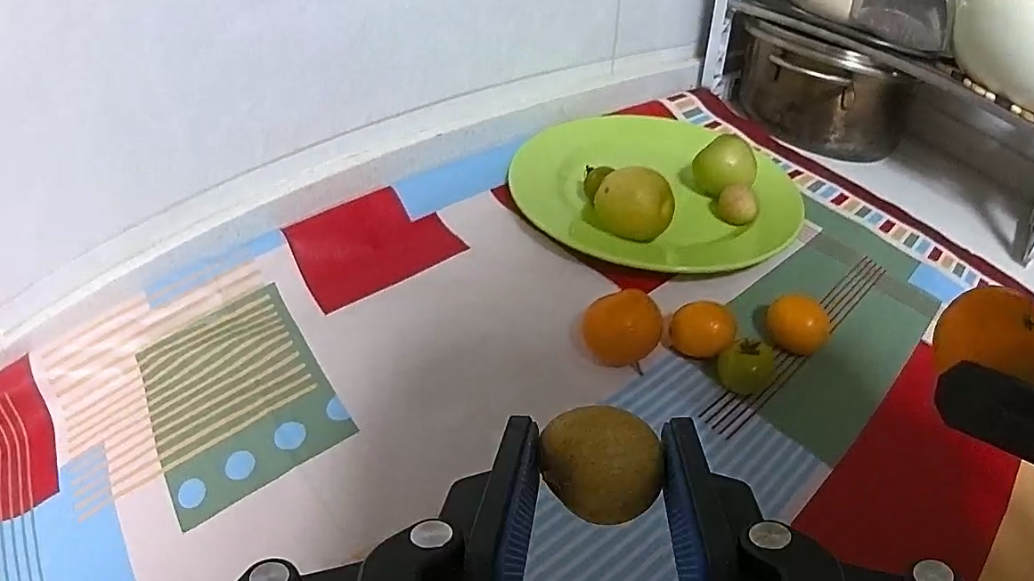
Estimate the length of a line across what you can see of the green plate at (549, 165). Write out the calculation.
True span ≈ 22.0 cm
Edge pixels: (508, 170), (803, 217)
Span in the image = √((803 - 508)² + (217 - 170)²) = 299 px
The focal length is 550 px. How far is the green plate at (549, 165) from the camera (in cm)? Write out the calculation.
Distance = focal length · true span / span in the image = 550 · 22.0 / 299 = 40.5 cm
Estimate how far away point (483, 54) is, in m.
0.391
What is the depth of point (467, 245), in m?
0.356
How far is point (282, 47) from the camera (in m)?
0.274
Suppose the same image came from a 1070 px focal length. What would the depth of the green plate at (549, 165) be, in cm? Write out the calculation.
Distance = focal length · true span / span in the image = 1070 · 22.0 / 299 = 78.7 cm
